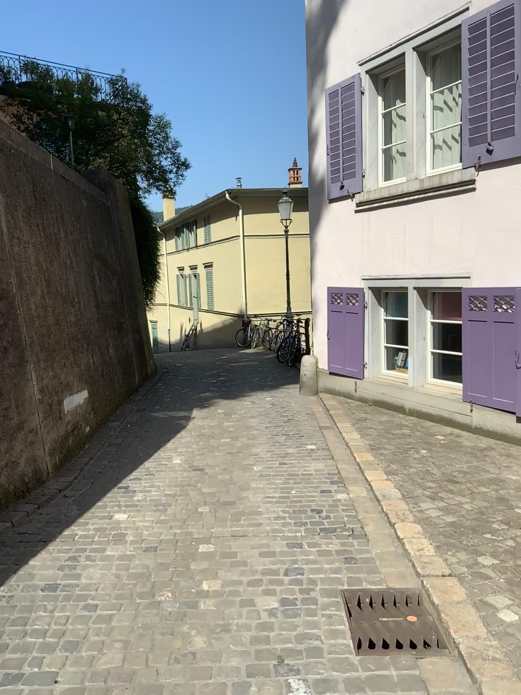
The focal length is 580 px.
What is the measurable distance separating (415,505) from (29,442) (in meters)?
2.72

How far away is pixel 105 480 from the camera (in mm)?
4570

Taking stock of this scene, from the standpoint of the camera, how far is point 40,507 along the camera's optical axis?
3.96 meters

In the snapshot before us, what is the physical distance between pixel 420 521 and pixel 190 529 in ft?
4.56

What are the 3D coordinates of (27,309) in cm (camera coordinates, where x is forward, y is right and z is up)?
(449, -181, 28)

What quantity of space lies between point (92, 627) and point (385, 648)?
123 cm

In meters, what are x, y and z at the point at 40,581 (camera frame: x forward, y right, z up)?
(2.94, -1.12, -1.19)

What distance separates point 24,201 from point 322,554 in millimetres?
3657

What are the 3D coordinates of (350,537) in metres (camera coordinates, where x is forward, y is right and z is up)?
(3.37, 0.51, -1.11)

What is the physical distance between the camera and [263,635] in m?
2.40

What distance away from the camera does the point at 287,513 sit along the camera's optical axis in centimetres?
377

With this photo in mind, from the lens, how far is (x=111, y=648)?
2.33 meters

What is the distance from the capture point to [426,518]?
11.5 ft

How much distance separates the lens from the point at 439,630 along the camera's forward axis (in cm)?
239

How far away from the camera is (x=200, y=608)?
2621mm

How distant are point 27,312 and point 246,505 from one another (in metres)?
2.24

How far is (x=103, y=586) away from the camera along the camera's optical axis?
286 cm
